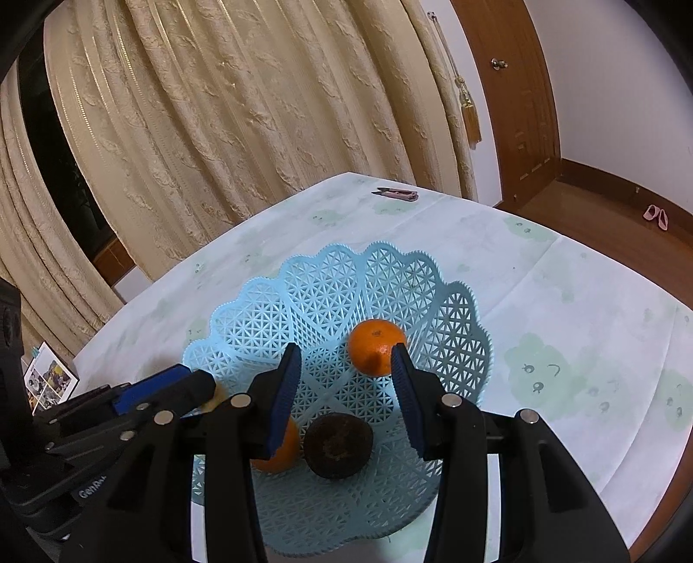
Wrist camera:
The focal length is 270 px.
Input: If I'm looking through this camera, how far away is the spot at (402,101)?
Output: 28.1 inches
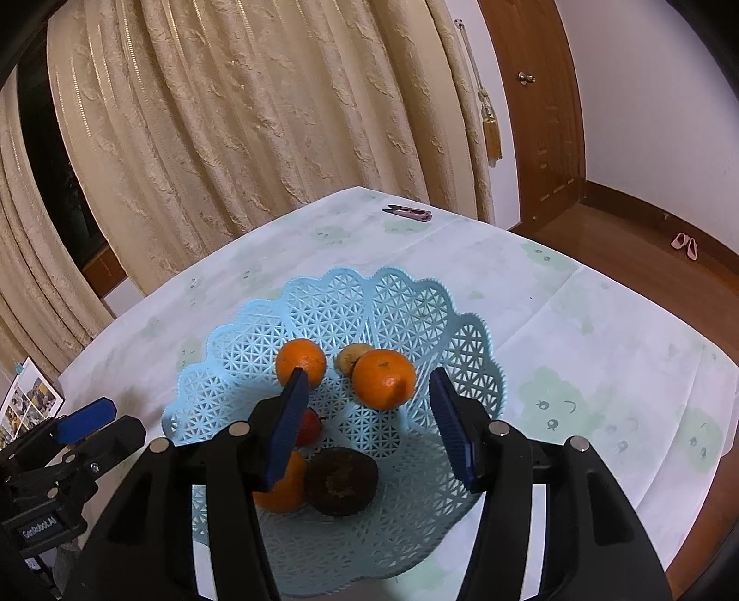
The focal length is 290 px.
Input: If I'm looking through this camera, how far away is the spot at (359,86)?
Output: 24.8 inches
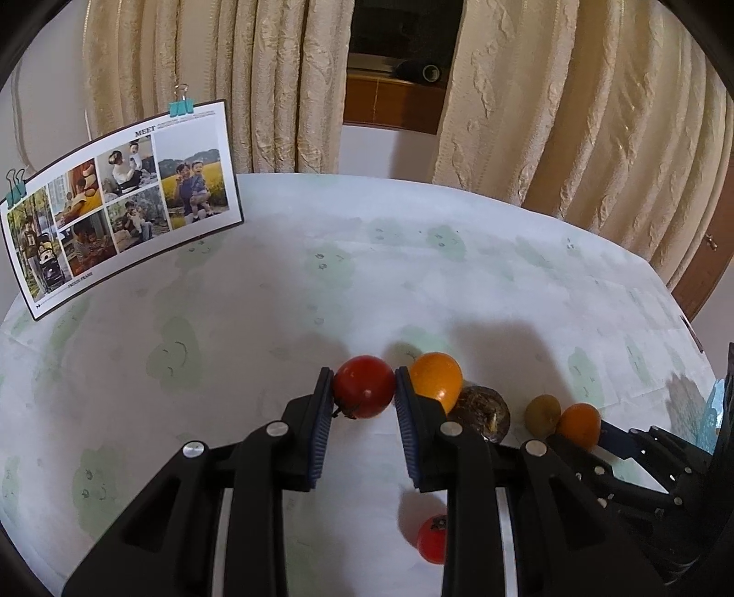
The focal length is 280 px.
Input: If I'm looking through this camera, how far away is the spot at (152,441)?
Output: 4.7 inches
